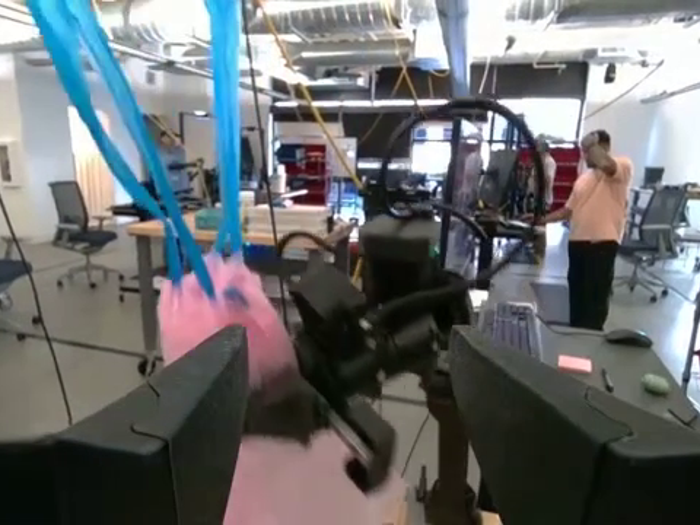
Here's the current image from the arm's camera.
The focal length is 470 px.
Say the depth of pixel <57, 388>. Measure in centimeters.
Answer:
279.0 centimeters.
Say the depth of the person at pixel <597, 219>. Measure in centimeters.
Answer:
343.6 centimeters.
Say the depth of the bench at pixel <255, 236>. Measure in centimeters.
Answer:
263.5 centimeters.
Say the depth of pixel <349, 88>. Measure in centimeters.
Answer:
563.4 centimeters.
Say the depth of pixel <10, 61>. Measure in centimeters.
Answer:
497.5 centimeters.
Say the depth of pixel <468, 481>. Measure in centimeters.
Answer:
79.1 centimeters.
